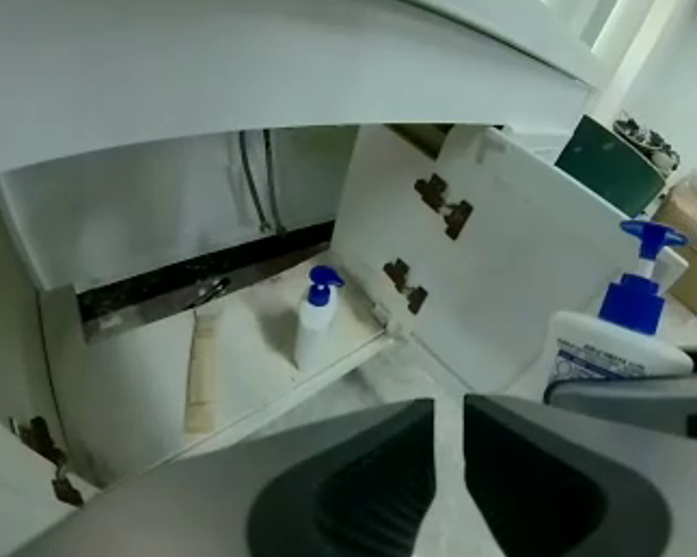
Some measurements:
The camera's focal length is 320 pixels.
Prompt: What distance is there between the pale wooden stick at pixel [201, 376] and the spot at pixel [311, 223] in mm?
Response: 575 mm

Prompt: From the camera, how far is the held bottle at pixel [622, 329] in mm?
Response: 115 mm

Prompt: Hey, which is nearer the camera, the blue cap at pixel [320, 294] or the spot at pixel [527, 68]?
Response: the spot at pixel [527, 68]

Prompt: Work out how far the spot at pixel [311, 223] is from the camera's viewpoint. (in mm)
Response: 989 mm

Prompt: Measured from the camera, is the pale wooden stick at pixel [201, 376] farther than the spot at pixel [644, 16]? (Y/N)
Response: N

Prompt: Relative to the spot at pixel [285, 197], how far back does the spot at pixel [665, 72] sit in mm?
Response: 1402 mm

